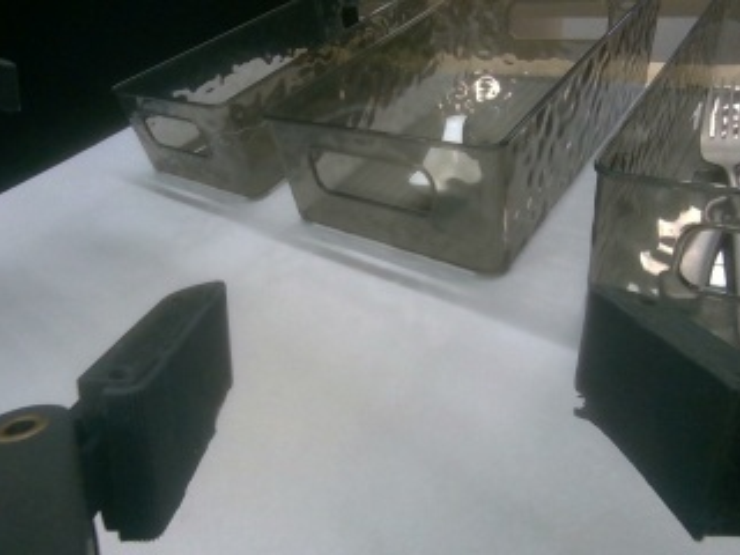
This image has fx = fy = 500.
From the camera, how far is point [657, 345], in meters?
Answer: It's about 0.077 m away.
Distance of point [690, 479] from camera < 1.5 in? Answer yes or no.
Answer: no
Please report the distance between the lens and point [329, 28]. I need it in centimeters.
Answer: Approximately 56.6 cm.
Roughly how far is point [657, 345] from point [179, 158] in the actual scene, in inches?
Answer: Roughly 15.9 in.
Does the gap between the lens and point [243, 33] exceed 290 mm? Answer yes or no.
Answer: yes
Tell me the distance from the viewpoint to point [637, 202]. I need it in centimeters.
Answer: Looks like 18.8 cm.
